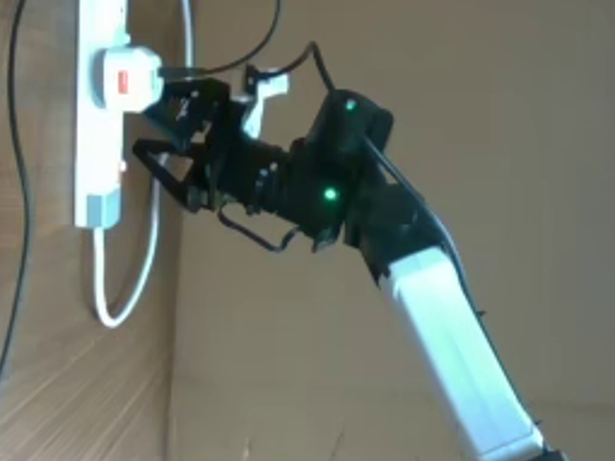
The camera sees the spot at (512, 124) at a depth of 971 millimeters.
distance from the spot at (51, 10) to the spot at (572, 138) is roughly 670 millimeters
In this photo, of the spot at (500, 276) and the spot at (51, 10), the more distant one is the spot at (500, 276).
Between the spot at (399, 266) and the spot at (572, 138), the more distant from the lens is the spot at (572, 138).
The range from the camera to the spot at (379, 133) is 685 millimeters.
Measured point to point, the spot at (500, 276) and the spot at (512, 124) are 192 millimeters apart.
